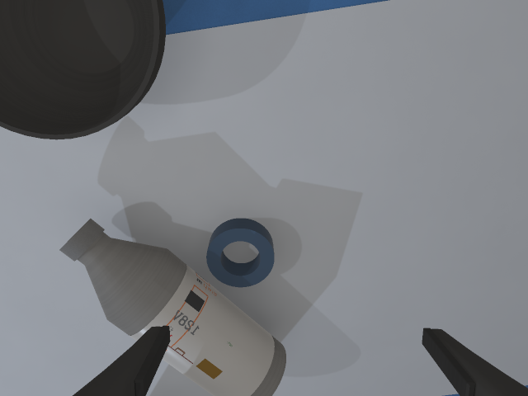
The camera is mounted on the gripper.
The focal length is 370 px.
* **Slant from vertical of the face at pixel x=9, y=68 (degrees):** 30
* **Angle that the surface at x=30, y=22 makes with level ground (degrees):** 42
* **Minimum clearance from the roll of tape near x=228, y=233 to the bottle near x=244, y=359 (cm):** 0.7
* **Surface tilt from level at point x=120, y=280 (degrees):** 36
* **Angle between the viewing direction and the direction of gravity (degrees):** 22
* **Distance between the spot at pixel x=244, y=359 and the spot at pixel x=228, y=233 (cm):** 9.8
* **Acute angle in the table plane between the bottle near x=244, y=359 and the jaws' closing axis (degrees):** 46
